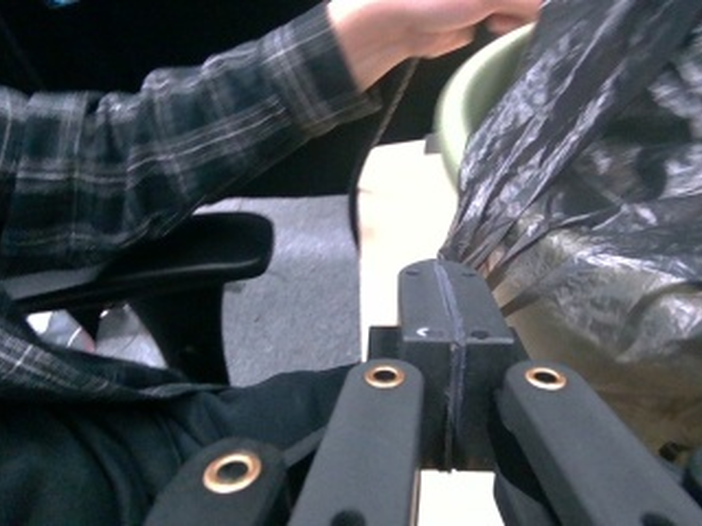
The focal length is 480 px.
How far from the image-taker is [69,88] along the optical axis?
3.634 ft

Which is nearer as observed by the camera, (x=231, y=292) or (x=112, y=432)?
(x=112, y=432)

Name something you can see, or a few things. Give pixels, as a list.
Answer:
- film [494,257]

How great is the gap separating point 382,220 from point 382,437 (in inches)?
15.31

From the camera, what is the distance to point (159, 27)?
1106mm

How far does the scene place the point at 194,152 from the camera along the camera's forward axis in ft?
1.165

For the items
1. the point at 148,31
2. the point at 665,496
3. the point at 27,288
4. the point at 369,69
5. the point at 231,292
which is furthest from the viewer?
the point at 231,292

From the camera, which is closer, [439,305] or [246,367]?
[439,305]

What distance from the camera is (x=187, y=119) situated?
1.143 ft

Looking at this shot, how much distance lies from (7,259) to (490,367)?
415mm

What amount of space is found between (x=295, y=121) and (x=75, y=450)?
265 millimetres

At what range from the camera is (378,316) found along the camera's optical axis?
1.155 ft

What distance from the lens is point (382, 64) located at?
32.8 cm

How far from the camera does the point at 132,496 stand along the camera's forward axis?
0.321 m

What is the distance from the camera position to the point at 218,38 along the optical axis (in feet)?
3.641

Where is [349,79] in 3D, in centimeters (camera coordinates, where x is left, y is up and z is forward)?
(0.0, 12.6, 33.0)

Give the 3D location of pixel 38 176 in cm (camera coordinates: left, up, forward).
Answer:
(21.7, 6.0, 34.8)

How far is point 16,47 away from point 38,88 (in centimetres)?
8.3
